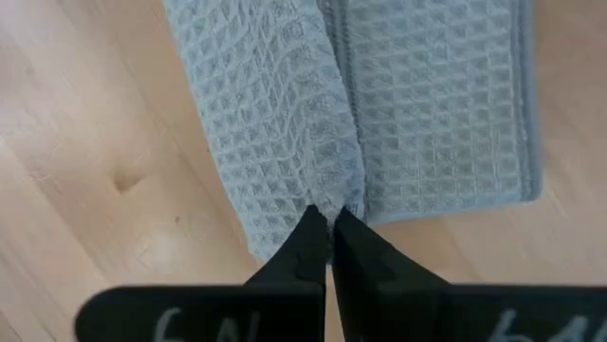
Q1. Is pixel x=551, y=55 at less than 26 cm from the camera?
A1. yes

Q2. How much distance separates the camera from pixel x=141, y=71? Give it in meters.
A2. Somewhere near 0.151 m.

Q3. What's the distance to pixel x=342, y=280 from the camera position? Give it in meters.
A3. Approximately 0.084 m.

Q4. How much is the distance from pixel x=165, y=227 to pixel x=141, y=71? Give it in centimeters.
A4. They're about 8.2 cm apart.

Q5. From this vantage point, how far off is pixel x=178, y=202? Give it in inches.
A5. Somewhere near 6.4 in.

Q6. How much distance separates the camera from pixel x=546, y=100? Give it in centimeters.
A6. Maybe 12.0 cm.

